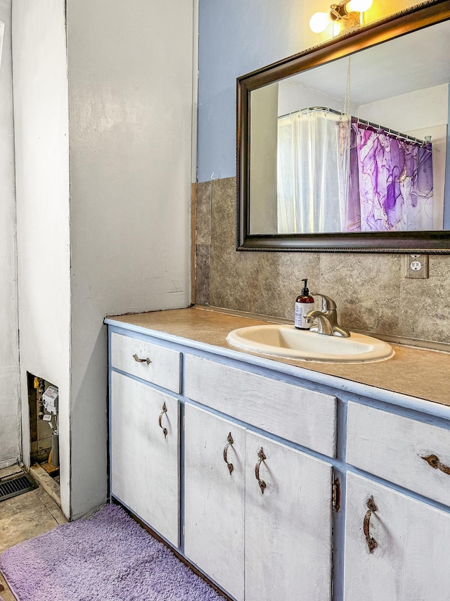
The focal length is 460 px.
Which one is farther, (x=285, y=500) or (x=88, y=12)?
(x=88, y=12)

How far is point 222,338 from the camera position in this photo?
1.54 m

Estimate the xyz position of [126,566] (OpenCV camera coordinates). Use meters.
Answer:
(-0.35, 0.95, 1.63)

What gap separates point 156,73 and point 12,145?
2.65 feet

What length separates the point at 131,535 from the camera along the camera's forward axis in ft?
5.92

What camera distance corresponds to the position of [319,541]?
3.70 feet

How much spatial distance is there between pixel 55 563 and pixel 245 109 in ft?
6.38

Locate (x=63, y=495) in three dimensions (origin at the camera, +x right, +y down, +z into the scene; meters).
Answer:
(-0.69, 0.84, 1.97)

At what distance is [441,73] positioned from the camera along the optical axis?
1.36 metres

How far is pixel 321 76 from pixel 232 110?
521 millimetres

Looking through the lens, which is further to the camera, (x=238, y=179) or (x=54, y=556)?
(x=238, y=179)

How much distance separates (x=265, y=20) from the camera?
190 cm

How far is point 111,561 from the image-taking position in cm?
166

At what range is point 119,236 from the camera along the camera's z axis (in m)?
2.01

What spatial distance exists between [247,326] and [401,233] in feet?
2.19

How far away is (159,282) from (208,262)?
0.26 meters

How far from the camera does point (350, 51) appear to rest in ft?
5.18

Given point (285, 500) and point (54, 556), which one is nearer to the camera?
point (285, 500)

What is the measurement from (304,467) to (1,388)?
1783 millimetres

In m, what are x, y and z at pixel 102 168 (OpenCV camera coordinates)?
(-0.52, -0.56, 1.93)

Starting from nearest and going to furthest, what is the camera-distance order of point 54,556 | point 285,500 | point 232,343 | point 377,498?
1. point 377,498
2. point 285,500
3. point 232,343
4. point 54,556

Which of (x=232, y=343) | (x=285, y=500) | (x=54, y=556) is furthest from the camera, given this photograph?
(x=54, y=556)

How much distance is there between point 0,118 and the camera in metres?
2.22
